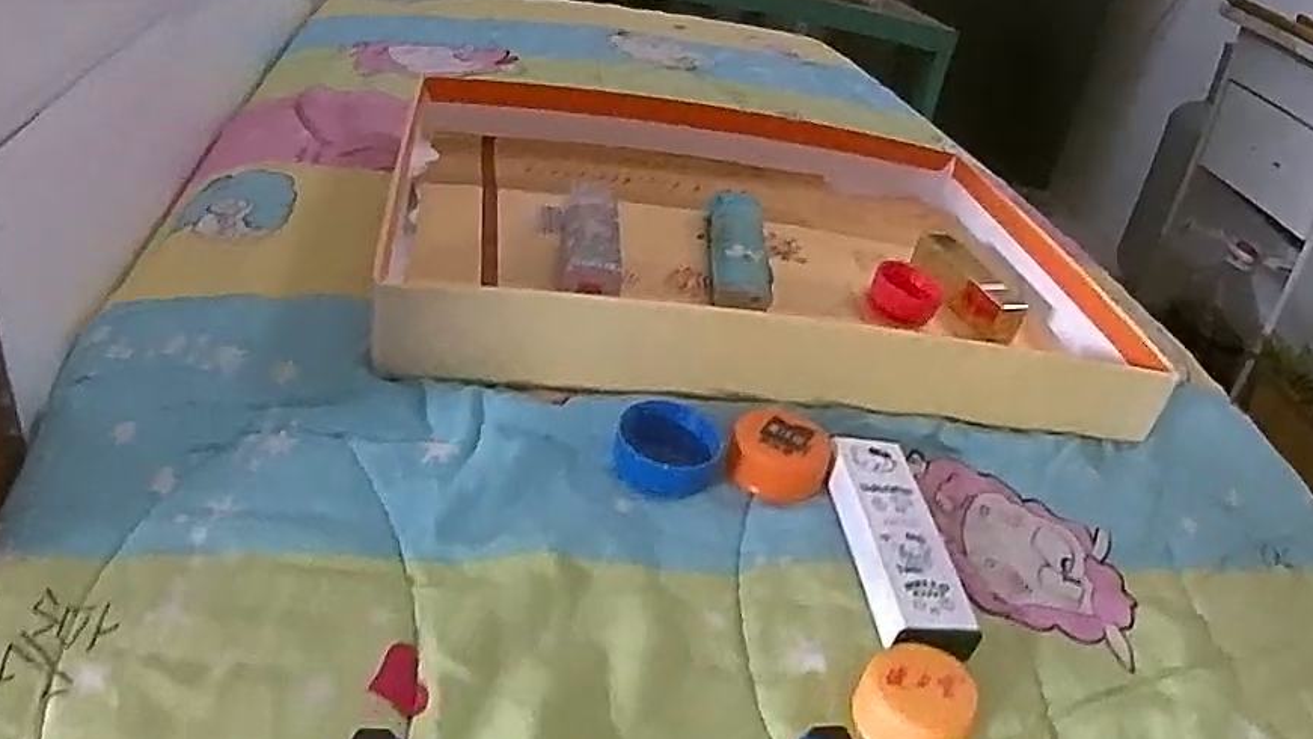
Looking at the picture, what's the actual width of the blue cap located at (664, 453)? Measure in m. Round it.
0.03m
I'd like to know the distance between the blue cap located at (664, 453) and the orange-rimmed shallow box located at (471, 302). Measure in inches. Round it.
3in
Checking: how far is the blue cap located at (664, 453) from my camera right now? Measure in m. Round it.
0.27m
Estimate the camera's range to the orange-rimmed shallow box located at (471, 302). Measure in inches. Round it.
10in
